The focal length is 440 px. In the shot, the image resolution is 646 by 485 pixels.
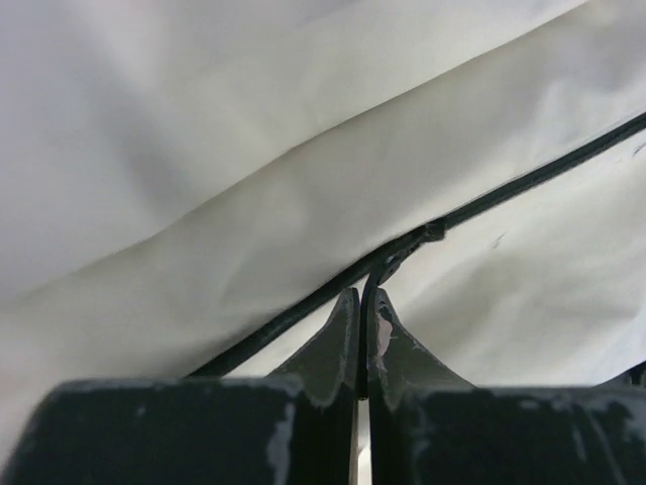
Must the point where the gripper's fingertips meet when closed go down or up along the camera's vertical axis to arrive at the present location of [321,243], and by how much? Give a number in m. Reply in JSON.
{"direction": "up", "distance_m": 0.019}

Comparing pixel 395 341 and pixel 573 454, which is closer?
pixel 573 454

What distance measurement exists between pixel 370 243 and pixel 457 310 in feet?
0.20

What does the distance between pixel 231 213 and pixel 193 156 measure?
0.02 metres

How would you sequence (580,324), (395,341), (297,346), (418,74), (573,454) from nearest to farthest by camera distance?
(573,454)
(395,341)
(418,74)
(297,346)
(580,324)

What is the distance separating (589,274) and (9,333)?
236 mm

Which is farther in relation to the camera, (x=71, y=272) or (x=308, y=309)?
(x=308, y=309)

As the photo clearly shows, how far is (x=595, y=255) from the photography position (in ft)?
0.65

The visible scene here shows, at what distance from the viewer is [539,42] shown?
0.16 metres

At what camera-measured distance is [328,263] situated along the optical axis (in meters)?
0.17

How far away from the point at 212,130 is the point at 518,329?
158mm

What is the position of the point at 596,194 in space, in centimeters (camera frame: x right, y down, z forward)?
(12.7, -2.2, 19.0)

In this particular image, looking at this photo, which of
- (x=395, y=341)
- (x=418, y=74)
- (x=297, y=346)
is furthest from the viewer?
(x=297, y=346)

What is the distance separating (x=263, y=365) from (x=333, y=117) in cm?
9.8

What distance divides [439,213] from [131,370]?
0.13m

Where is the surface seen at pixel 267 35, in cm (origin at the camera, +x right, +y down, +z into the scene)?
(-1.6, -6.3, 13.6)

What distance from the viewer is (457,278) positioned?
0.19 metres

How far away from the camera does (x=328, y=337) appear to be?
3.89 inches

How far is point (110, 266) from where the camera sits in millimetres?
152

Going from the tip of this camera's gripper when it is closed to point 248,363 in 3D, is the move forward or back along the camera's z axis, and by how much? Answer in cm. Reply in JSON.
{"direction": "forward", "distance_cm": 2.5}

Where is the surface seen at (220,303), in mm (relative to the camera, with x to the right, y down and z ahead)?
(-36, 22, 162)

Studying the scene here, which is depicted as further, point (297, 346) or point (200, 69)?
point (297, 346)

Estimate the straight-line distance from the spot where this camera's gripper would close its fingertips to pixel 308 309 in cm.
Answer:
3.0

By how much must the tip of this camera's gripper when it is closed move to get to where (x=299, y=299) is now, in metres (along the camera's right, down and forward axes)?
(-0.023, 0.003, 0.020)

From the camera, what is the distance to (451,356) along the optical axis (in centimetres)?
19.2

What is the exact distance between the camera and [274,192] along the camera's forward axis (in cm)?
15.7

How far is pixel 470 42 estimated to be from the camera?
0.15 m
